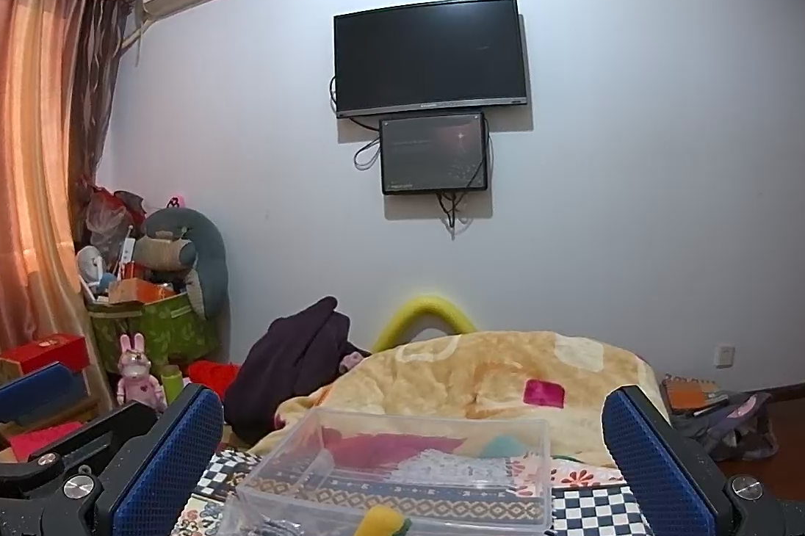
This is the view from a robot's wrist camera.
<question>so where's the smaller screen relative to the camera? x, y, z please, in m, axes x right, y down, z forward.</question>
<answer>(0.092, -0.375, 1.628)</answer>
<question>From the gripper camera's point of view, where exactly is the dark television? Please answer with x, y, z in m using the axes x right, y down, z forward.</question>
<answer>(0.080, -0.782, 1.571)</answer>
